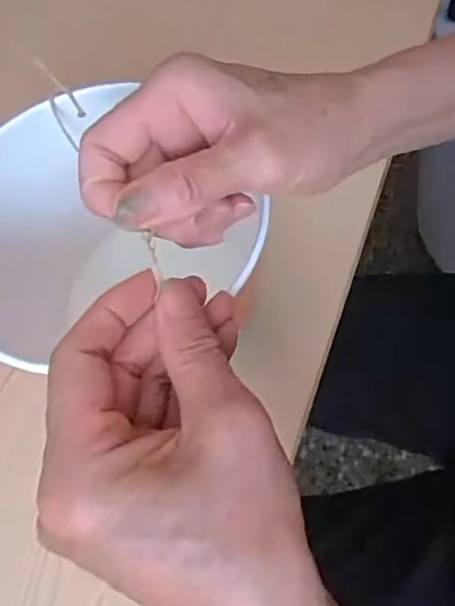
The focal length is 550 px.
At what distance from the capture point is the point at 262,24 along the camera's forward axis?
2.588 feet

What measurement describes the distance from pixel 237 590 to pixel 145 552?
3.0 centimetres

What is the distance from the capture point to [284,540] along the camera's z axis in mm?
194

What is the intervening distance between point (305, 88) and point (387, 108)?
0.05 metres

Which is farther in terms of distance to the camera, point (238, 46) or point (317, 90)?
point (238, 46)

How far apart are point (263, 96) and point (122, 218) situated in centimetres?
7.4

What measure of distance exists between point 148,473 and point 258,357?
0.21 meters

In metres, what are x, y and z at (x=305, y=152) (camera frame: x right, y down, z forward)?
(0.032, -0.062, 0.217)

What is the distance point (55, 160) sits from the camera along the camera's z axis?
1.053 feet

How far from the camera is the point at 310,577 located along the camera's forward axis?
197mm

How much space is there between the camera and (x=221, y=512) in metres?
0.19

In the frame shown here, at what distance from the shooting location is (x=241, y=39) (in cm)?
80.5

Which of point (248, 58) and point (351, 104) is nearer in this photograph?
point (351, 104)

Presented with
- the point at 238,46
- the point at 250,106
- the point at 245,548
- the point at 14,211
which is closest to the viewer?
the point at 245,548

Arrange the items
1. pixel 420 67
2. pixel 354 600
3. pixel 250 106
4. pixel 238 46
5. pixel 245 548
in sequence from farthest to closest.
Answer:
pixel 238 46
pixel 354 600
pixel 420 67
pixel 250 106
pixel 245 548

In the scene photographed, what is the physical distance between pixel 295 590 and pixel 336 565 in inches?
14.43

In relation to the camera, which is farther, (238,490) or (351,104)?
(351,104)

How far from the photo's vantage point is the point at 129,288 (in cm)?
23.4

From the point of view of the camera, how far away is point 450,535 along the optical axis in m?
0.50

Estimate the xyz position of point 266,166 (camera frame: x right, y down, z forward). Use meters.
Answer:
(0.016, -0.055, 0.212)

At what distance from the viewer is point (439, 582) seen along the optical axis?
1.637 ft

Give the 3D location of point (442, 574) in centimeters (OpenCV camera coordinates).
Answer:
(18.8, 22.8, 49.9)

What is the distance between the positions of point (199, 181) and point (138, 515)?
11.4 centimetres
